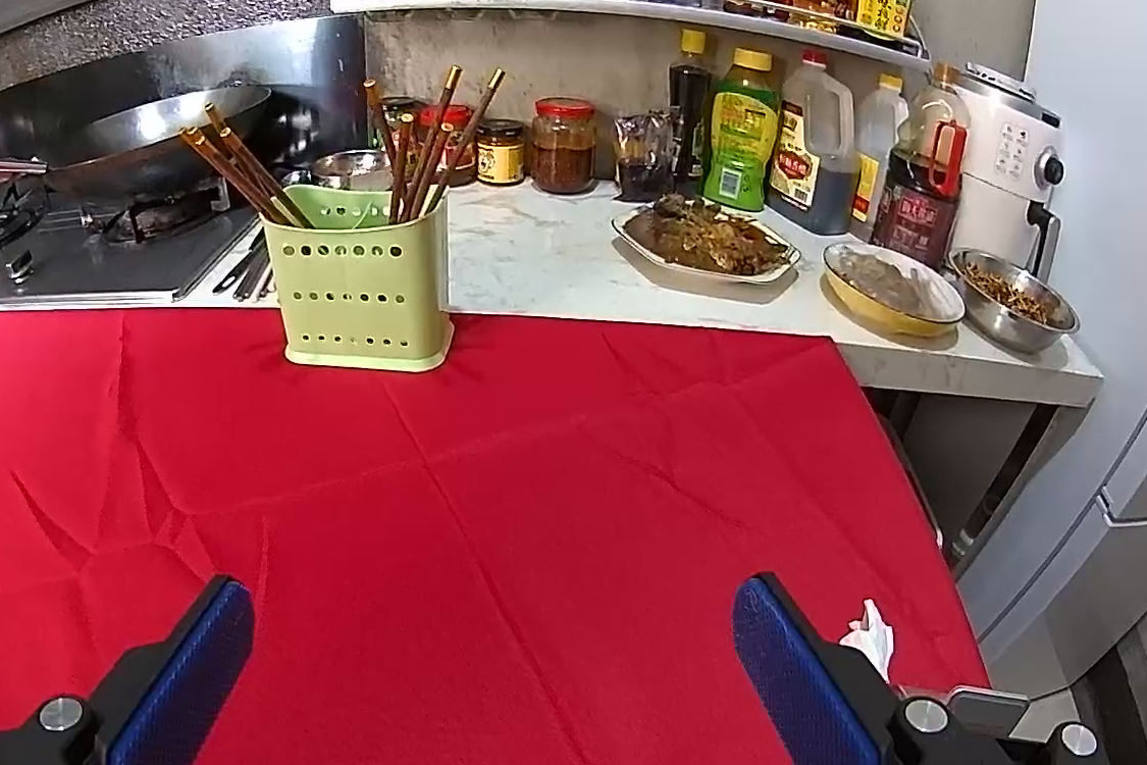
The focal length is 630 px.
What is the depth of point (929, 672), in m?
0.288
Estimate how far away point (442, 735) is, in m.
0.284
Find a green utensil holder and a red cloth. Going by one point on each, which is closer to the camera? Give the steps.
Green utensil holder: at (360, 285), depth ≈ 47.3 cm
Red cloth: at (496, 731), depth ≈ 28.6 cm
Compare the depths: 28.6 < 47.3
Closer to the camera: red cloth
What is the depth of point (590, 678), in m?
0.309
